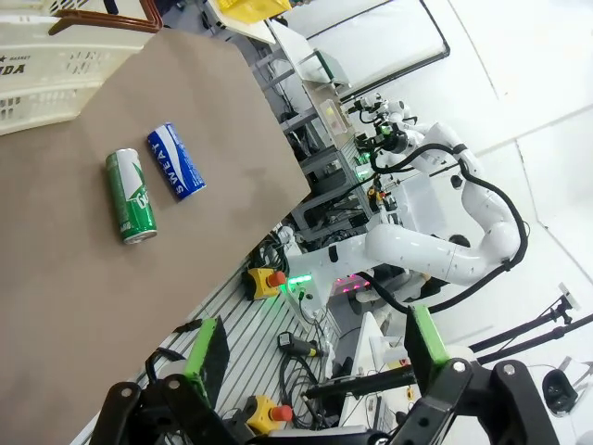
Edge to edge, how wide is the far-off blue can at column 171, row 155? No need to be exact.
A grasp on the far-off blue can at column 171, row 155 requires a jaw opening of about 51 mm.
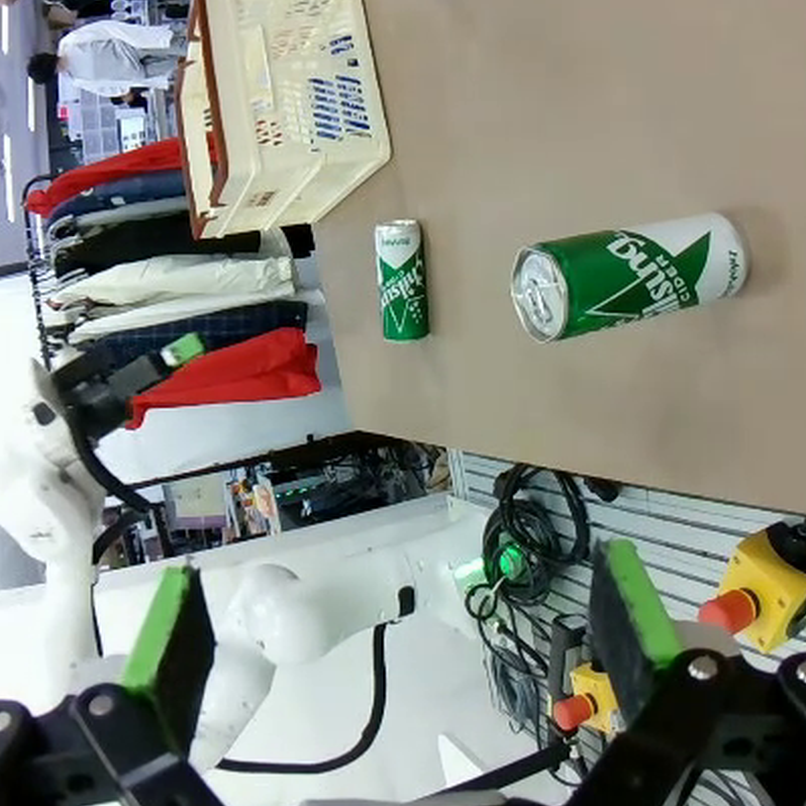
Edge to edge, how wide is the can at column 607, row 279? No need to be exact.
A grasp on the can at column 607, row 279 requires a jaw opening of about 47 mm.
